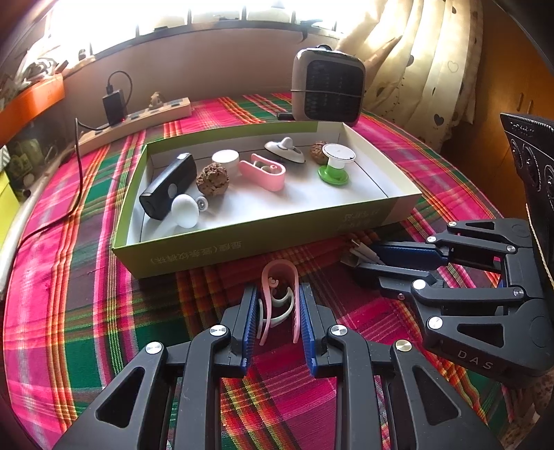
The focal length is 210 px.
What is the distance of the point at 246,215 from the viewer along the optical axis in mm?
170

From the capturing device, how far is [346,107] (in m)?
0.277

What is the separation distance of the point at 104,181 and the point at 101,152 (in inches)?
5.15

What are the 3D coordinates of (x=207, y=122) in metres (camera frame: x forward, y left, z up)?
(0.304, 0.114, 0.186)

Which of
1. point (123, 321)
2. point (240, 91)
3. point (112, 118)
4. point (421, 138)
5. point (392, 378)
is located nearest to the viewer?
point (392, 378)

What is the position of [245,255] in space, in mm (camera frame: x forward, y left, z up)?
(141, 21, -14)

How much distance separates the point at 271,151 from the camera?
0.669ft

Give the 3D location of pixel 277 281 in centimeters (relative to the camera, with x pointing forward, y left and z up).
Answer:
(11.8, 0.0, -2.6)

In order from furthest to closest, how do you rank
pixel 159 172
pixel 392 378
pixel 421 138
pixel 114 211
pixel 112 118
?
1. pixel 421 138
2. pixel 112 118
3. pixel 159 172
4. pixel 114 211
5. pixel 392 378

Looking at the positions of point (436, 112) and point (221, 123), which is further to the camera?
point (436, 112)

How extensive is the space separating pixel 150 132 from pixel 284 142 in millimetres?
256

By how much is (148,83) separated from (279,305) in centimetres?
58.6

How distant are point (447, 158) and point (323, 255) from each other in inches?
40.49

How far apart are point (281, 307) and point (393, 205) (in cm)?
11.6

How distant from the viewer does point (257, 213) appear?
6.78 inches

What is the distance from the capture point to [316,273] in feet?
0.465

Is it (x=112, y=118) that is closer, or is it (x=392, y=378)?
(x=392, y=378)

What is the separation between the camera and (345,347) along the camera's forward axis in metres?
0.068

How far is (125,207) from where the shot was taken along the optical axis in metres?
0.124

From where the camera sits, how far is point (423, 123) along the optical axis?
0.625 meters

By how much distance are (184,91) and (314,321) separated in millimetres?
584

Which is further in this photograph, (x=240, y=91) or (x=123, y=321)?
(x=240, y=91)

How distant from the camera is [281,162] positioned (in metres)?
0.222
